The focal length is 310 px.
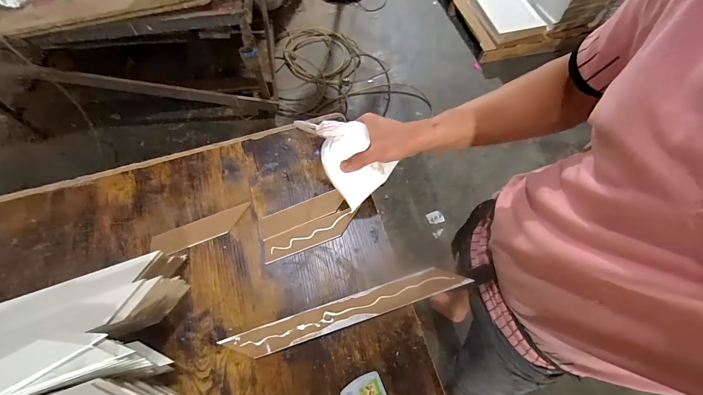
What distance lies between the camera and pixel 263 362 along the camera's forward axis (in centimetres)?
43.2

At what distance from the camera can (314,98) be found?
6.226ft

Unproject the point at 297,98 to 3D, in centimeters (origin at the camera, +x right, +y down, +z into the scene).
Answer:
(-33.1, -60.7, 187.9)

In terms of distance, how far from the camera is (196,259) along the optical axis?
499 millimetres

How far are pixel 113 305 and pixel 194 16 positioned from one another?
1243 mm

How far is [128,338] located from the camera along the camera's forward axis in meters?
0.451

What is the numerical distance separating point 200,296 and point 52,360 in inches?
6.64

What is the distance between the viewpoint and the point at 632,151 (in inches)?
8.99

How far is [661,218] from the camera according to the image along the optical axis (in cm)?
21.3

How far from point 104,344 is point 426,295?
16.08 inches

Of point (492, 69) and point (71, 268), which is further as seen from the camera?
point (492, 69)

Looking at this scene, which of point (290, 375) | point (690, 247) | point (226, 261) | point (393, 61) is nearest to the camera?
point (690, 247)

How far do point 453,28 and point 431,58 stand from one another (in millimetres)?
394

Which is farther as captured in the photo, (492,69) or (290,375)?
(492,69)

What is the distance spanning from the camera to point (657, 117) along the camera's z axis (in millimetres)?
213

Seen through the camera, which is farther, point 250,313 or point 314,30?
point 314,30

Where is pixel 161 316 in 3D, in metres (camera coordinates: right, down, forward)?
(-0.284, 0.178, 0.459)

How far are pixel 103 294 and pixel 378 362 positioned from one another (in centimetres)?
37.2

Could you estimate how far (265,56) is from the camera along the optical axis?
6.284ft

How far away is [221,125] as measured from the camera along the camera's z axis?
1810 mm

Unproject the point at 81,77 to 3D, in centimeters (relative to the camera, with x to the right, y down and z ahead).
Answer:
(-121.5, -53.9, 138.3)

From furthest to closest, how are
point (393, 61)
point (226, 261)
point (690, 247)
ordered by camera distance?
point (393, 61), point (226, 261), point (690, 247)

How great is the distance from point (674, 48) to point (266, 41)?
2.059 metres
